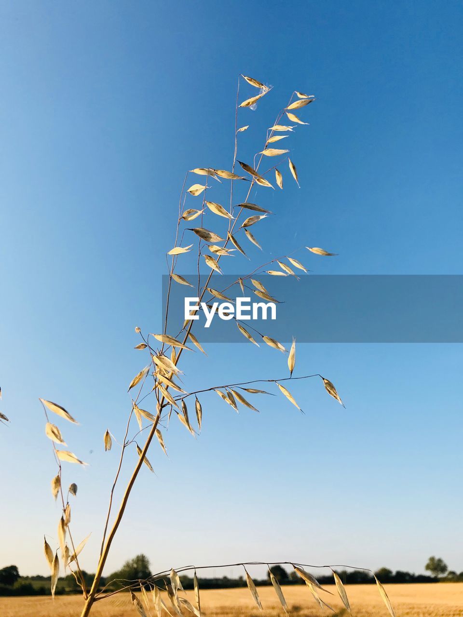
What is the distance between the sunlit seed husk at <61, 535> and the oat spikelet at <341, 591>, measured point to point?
Somewhere around 15.0 cm.
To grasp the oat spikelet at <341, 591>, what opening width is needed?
Best guess: 0.4 cm.
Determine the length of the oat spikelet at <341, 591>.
My estimate is 2.4 cm.
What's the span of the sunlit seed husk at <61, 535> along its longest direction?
Estimated 2.1 cm.
